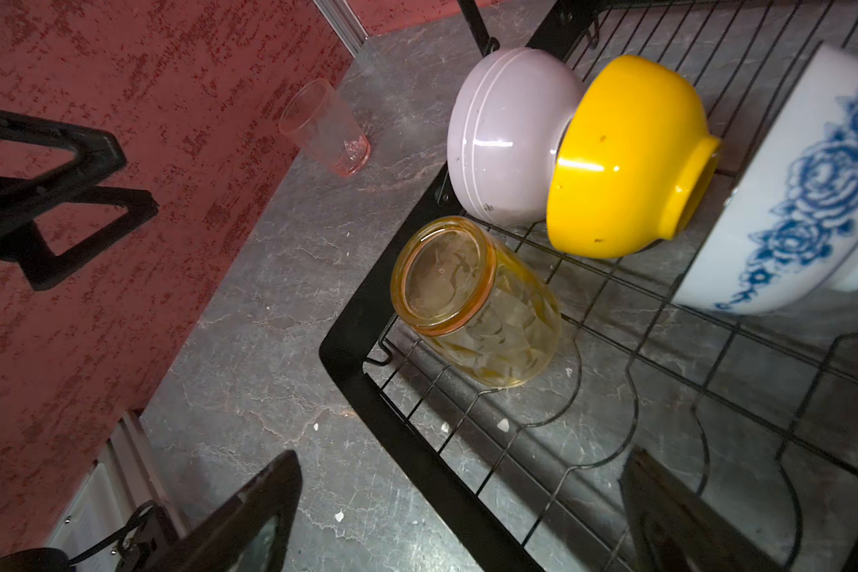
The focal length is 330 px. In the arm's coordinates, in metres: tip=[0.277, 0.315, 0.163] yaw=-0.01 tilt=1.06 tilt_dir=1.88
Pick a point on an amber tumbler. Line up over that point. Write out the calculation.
Amber tumbler: at (476, 304)
Where the gripper would land: (563, 476)
Gap right in the picture: about -0.007 m
Gap up in the picture: about 0.067 m
Picture right, in the arm's axes = (cos(yaw), sin(yaw)) = (cos(-0.01), sin(-0.01)) = (1.000, -0.010)
Picture up, in the arm's axes = (-sin(yaw), cos(yaw)) = (0.010, 1.000)
Move = gap right * picture right + gap up * picture up = -0.007 * (1.000, -0.010) + 0.067 * (0.010, 1.000) = (-0.006, 0.067) m
New position = tip + move = (0.277, 0.315) + (-0.006, 0.067) = (0.271, 0.382) m
Distance to move = sqrt((-0.006)^2 + 0.067^2) = 0.067 m
Lined up to begin with (within 0.02 m)? 0.067 >= 0.02, so no
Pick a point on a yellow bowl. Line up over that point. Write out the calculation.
Yellow bowl: at (627, 162)
Where the gripper would land: (563, 476)
Gap right in the picture: about 0.072 m
Gap up in the picture: about 0.123 m
Picture right, in the arm's axes = (cos(yaw), sin(yaw)) = (cos(-0.01), sin(-0.01)) = (1.000, -0.010)
Picture up, in the arm's axes = (-sin(yaw), cos(yaw)) = (0.010, 1.000)
Move = gap right * picture right + gap up * picture up = 0.072 * (1.000, -0.010) + 0.123 * (0.010, 1.000) = (0.073, 0.122) m
New position = tip + move = (0.277, 0.315) + (0.073, 0.122) = (0.350, 0.437) m
Distance to move = sqrt(0.073^2 + 0.122^2) = 0.142 m
Lined up to begin with (within 0.02 m)? 0.142 >= 0.02, so no
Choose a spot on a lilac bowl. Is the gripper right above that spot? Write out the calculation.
Lilac bowl: at (505, 142)
Where the gripper would land: (563, 476)
Gap right in the picture: about 0.015 m (measured in the arm's xy plane; from this camera angle, the point appears left of the landing spot)
Gap up in the picture: about 0.163 m
Picture right, in the arm's axes = (cos(yaw), sin(yaw)) = (cos(-0.01), sin(-0.01)) = (1.000, -0.010)
Picture up, in the arm's axes = (-sin(yaw), cos(yaw)) = (0.010, 1.000)
Move = gap right * picture right + gap up * picture up = 0.015 * (1.000, -0.010) + 0.163 * (0.010, 1.000) = (0.017, 0.163) m
New position = tip + move = (0.277, 0.315) + (0.017, 0.163) = (0.294, 0.478) m
Distance to move = sqrt(0.017^2 + 0.163^2) = 0.164 m
Lined up (within 0.02 m)? 0.164 >= 0.02, so no
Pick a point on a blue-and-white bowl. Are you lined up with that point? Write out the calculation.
Blue-and-white bowl: at (805, 193)
Where the gripper would land: (563, 476)
Gap right in the picture: about 0.118 m
Gap up in the picture: about 0.078 m
Picture right, in the arm's axes = (cos(yaw), sin(yaw)) = (cos(-0.01), sin(-0.01)) = (1.000, -0.010)
Picture up, in the arm's axes = (-sin(yaw), cos(yaw)) = (0.010, 1.000)
Move = gap right * picture right + gap up * picture up = 0.118 * (1.000, -0.010) + 0.078 * (0.010, 1.000) = (0.119, 0.077) m
New position = tip + move = (0.277, 0.315) + (0.119, 0.077) = (0.396, 0.392) m
Distance to move = sqrt(0.119^2 + 0.077^2) = 0.142 m
Lined up (within 0.02 m)? 0.142 >= 0.02, so no
